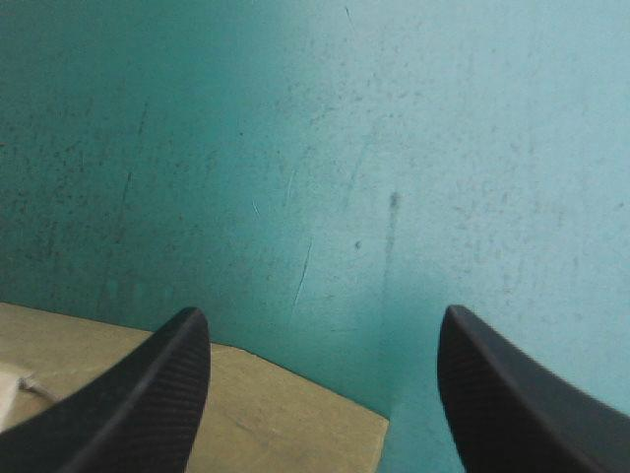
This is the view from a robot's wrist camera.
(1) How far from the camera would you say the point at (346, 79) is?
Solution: Around 34.3 centimeters
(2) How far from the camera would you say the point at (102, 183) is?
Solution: Around 36.3 centimeters
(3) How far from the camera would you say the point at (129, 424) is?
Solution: Around 7.6 centimeters
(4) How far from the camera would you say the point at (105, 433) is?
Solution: Around 6.9 centimeters
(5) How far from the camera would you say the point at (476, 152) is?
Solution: Around 31.5 centimeters
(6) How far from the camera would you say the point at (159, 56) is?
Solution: Around 37.5 centimeters
